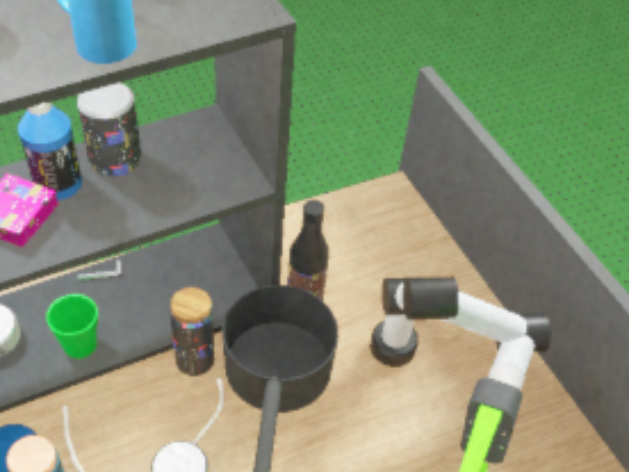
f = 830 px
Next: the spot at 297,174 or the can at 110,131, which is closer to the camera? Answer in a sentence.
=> The closer one is the can at 110,131.
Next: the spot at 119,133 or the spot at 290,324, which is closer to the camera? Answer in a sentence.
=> The closer one is the spot at 119,133.
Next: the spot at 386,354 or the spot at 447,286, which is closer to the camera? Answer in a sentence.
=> The closer one is the spot at 447,286.
